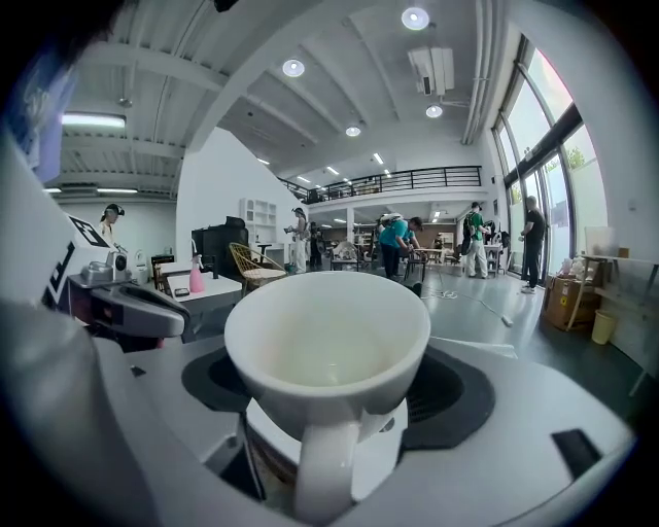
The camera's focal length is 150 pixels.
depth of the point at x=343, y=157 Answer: About 6.38m.
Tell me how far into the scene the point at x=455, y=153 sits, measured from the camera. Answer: About 4.09m.
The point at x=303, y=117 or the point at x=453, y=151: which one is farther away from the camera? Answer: The point at x=303, y=117.
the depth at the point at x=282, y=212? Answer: About 4.73m.
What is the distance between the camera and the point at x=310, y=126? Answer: About 5.47m.
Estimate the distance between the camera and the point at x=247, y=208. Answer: About 3.51m.
